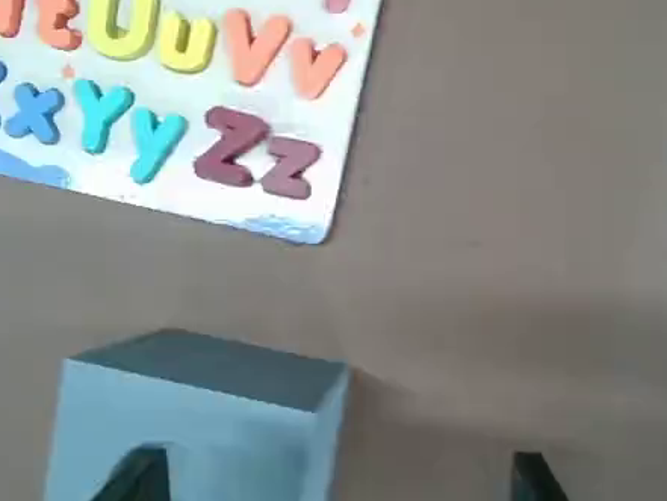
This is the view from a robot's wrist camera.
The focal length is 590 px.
Input: What's the distance to the letter board at [114, 67] from the camera position? A rough figure will do.
Output: around 281 millimetres
Input: So how far away from us is the grey block at [227, 412] in this picture? A rough figure will do.
Output: around 198 millimetres
Input: Give me the range from the camera to the spot at [516, 421]. A rough figure will do.
Output: around 257 millimetres
Input: Between the spot at [226, 482] and the spot at [462, 468], what's closest to the camera?
Output: the spot at [226, 482]
Input: How far into the scene is the spot at [595, 289], counting from the camera? A rough figure will do.
Output: around 252 millimetres
Input: How far is the grey block at [227, 412] to the spot at [534, 258]? A rough figure will do.
Output: around 147 millimetres
Input: Distance between the letter board at [114, 67] and the spot at [462, 468] please
A rough figure will do.
Output: around 245 millimetres
